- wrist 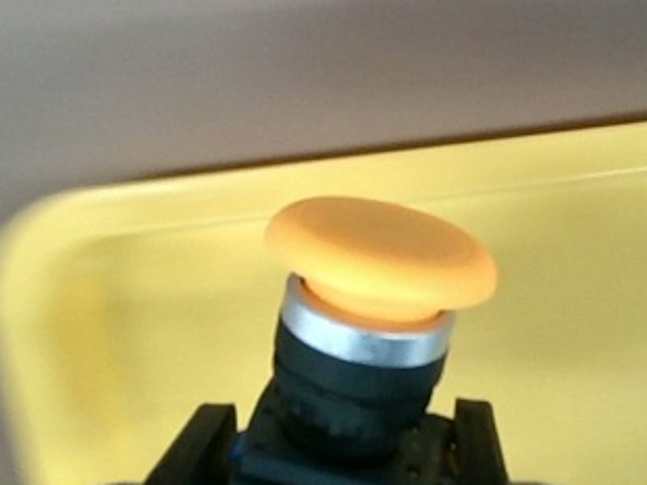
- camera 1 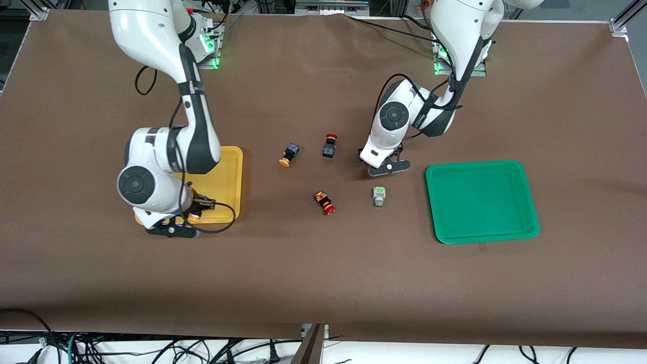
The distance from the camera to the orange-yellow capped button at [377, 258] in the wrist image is 5.0 inches.
